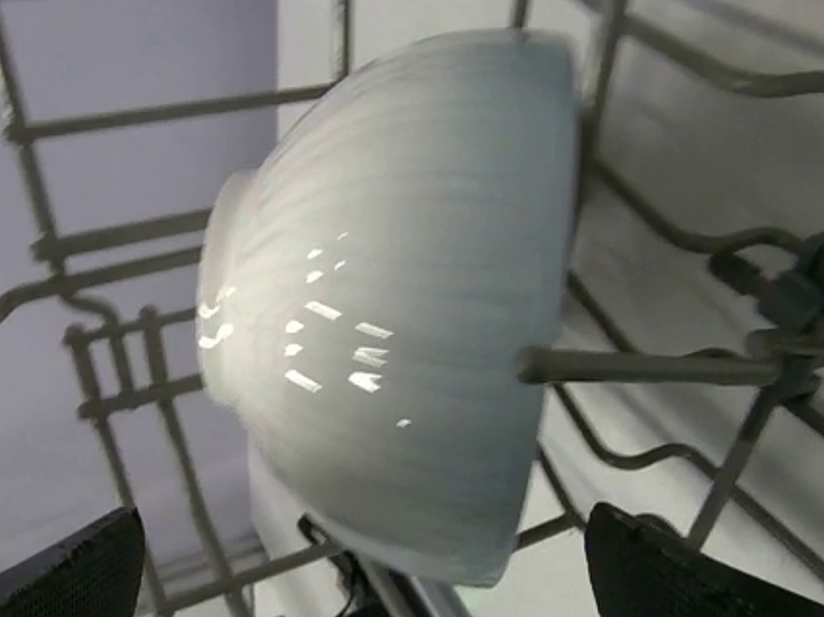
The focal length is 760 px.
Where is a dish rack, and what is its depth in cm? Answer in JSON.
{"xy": [803, 300], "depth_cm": 13.2}
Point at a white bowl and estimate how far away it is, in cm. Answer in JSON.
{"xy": [382, 271], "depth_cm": 11.7}
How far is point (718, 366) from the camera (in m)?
0.105
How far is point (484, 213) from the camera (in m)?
0.111
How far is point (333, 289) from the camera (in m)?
0.121
